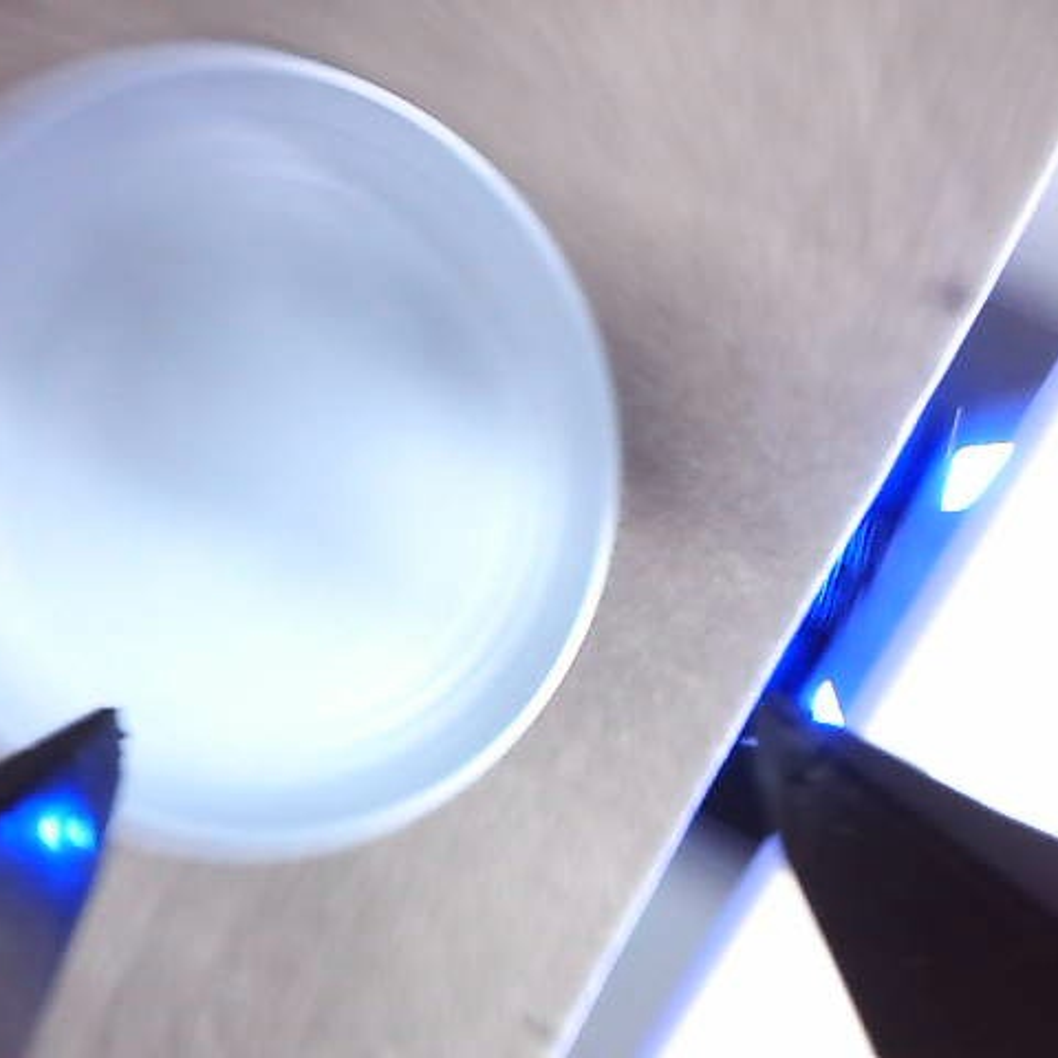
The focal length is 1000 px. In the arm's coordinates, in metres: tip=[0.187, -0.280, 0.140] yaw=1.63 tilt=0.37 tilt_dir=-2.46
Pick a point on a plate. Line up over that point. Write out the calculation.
Plate: at (228, 441)
Going straight down, the gripper lands at: (548, 608)
Offset right in the image ≈ -0.088 m
Offset up in the image ≈ 0.042 m
Image right, in the arm's axes = (cos(yaw), sin(yaw)) = (cos(1.63), sin(1.63)) = (-0.059, 0.998)
Image up, in the arm's axes = (-sin(yaw), cos(yaw)) = (-0.998, -0.059)
Move = offset right × image right + offset up × image up = -0.088 × (-0.059, 0.998) + 0.042 × (-0.998, -0.059) = (-0.037, -0.090) m
New position = tip + move = (0.187, -0.280) + (-0.037, -0.090) = (0.150, -0.370) m
Length of the move = √((-0.037)² + (-0.090)²) = 0.097 m
Already lined up (within 0.02 m)? 0.097 ≥ 0.02, so no
